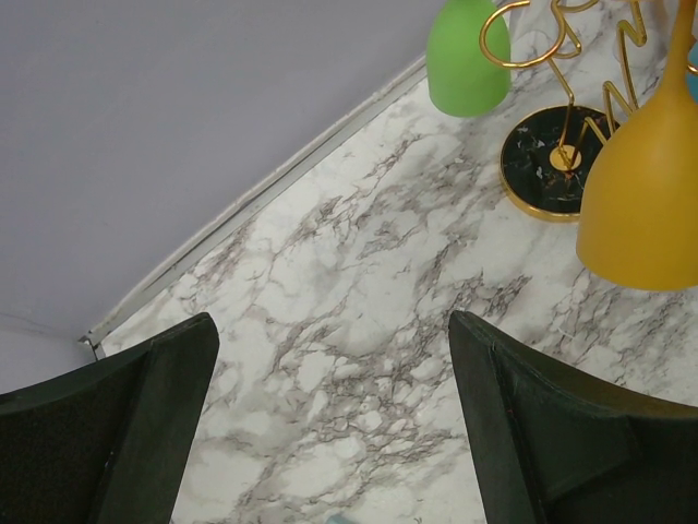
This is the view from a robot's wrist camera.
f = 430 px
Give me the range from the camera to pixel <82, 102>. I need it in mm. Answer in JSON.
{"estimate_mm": 437}
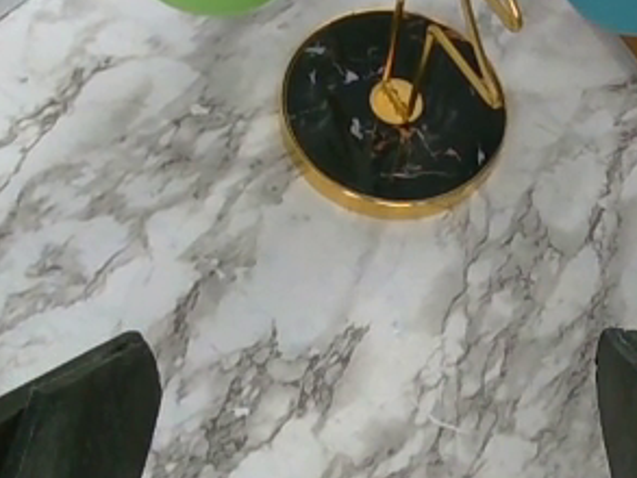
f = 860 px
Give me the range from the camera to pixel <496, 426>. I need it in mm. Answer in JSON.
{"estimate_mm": 509}
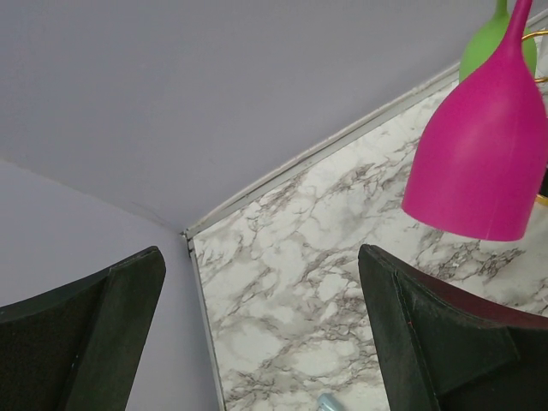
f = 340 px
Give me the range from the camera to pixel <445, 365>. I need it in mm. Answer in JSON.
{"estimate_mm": 75}
